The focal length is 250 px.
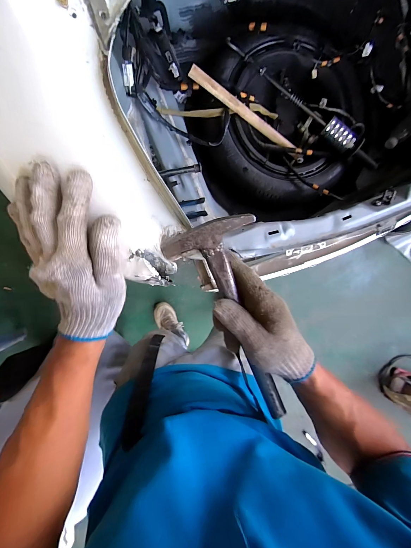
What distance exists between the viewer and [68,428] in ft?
0.88

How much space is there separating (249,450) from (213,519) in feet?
0.30

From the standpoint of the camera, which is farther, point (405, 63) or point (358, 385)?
point (358, 385)

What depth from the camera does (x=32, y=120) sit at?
0.24 metres

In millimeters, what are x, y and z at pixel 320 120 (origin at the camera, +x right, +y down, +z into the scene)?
(384, -511, 820)

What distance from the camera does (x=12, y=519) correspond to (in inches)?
8.98

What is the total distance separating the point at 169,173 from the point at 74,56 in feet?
1.71

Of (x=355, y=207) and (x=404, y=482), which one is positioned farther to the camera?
(x=355, y=207)

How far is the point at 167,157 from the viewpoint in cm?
76.1

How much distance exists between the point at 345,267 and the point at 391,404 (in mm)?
847

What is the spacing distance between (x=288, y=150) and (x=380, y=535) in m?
0.91

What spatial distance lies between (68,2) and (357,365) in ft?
6.09

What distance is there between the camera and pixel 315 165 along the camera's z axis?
83.9cm

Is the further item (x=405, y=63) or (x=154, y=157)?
(x=405, y=63)

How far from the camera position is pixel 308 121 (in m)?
0.86

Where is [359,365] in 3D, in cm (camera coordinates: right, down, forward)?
(94.3, 56.3, 150.8)

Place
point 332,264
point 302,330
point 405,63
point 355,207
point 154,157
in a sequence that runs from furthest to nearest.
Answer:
point 302,330, point 332,264, point 405,63, point 154,157, point 355,207

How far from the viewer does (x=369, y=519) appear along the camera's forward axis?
21.3cm

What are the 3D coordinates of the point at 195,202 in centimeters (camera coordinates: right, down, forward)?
(-3.0, -21.8, 75.5)

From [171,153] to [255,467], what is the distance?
782mm

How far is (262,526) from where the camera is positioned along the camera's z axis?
0.658ft

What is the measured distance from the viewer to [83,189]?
8.92 inches

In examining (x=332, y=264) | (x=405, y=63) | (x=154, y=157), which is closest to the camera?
(x=154, y=157)
